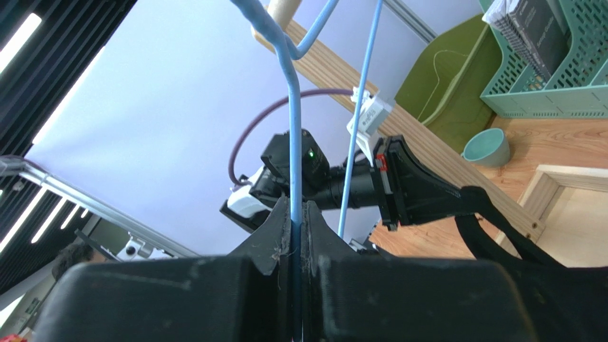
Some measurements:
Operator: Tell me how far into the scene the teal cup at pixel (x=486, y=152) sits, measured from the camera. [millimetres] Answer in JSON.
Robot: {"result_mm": 710}
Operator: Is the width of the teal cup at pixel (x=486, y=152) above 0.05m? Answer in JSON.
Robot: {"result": true}
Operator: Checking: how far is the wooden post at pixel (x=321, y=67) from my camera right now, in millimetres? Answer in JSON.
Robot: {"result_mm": 402}
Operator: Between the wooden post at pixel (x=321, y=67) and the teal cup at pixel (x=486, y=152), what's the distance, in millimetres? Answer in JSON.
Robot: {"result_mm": 520}
